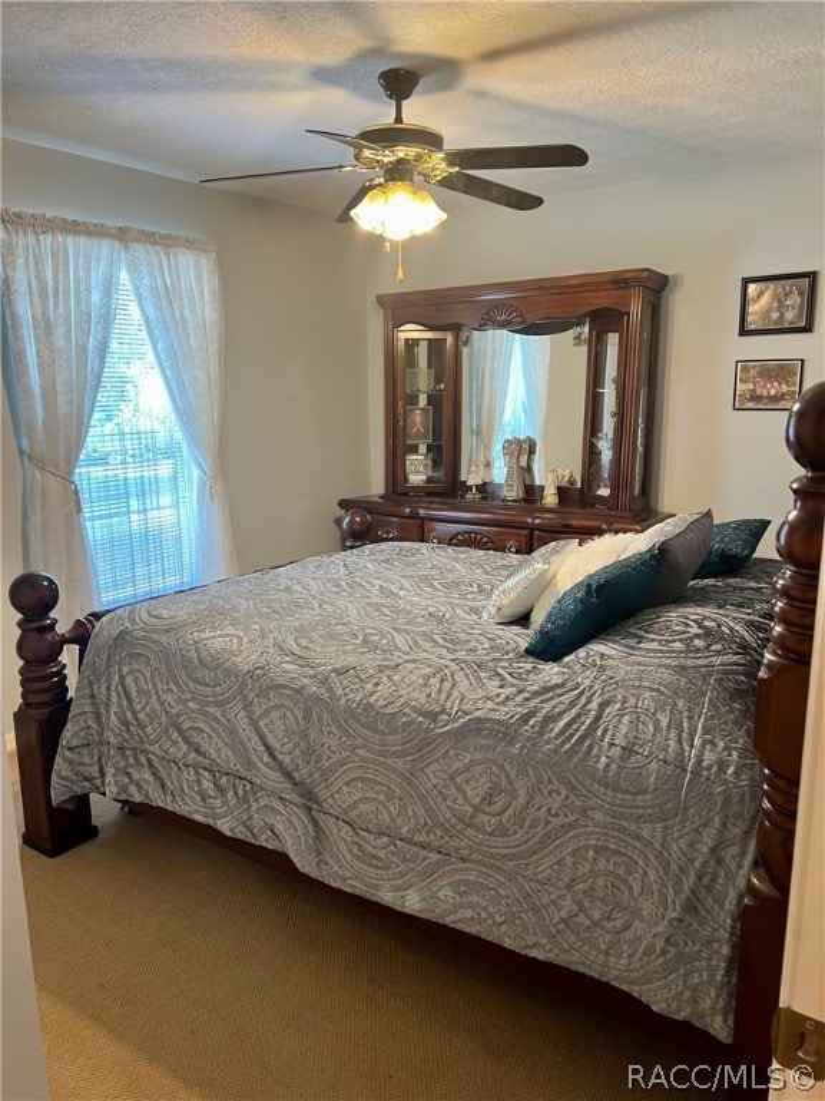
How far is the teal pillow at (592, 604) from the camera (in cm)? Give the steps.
Edges: (524, 647), (661, 565)
Physical size ~ 41.4 cm
Size in the image = sqrt((661 - 524)**2 + (647 - 565)**2) = 160 px
Focal length ~ 780 px
Distance = focal length * physical size / size in the image = 780 * 41.4 / 160 = 201.8 cm
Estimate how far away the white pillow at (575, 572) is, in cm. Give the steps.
Edges: (529, 623), (638, 535)
Physical size ~ 43.0 cm
Size in the image = sqrt((638 - 529)**2 + (623 - 535)**2) = 140 px
Distance = focal length * physical size / size in the image = 780 * 43.0 / 140 = 239.6 cm
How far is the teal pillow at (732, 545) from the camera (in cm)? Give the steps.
Edges: (693, 578), (770, 521)
Physical size ~ 31.8 cm
Size in the image = sqrt((770 - 693)**2 + (578 - 521)**2) = 96 px
Distance = focal length * physical size / size in the image = 780 * 31.8 / 96 = 258.4 cm
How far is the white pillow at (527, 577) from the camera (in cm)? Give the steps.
Edges: (556, 540), (497, 624)
Physical size ~ 31.7 cm
Size in the image = sqrt((556 - 497)**2 + (624 - 540)**2) = 103 px
Distance = focal length * physical size / size in the image = 780 * 31.7 / 103 = 240.1 cm
